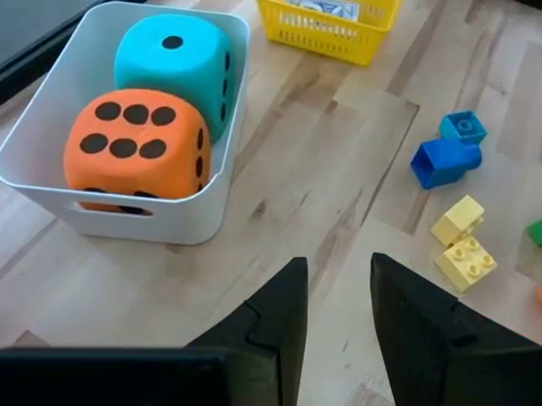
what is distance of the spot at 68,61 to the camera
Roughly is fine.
Maybe 30 cm.

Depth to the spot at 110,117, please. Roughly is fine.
26 cm.

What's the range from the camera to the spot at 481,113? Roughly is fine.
Its depth is about 38 cm.

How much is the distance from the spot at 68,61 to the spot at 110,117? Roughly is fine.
That's roughly 8 cm.

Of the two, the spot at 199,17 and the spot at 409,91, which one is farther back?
The more distant is the spot at 409,91.

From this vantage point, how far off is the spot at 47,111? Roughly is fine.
29 cm, roughly.

